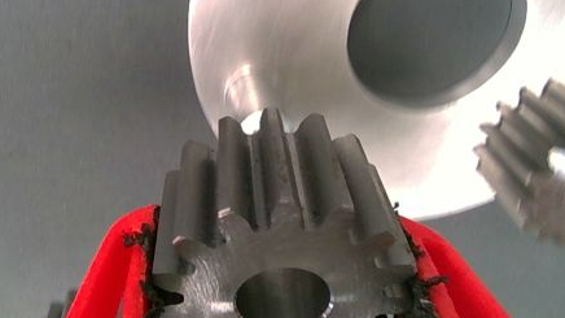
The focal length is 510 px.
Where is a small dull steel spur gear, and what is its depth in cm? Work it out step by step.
Pixel: (287, 258)
Opposite edges: (153, 272), (394, 214)
Apparent size = √((394 - 153)² + (272 - 214)²) = 248 px
Real size ≈ 3.6 cm
Depth = focal length · real size / apparent size = 510 · 3.6 / 248 = 7.4 cm
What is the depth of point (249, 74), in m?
0.145
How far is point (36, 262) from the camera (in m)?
0.184
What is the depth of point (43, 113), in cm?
15.3
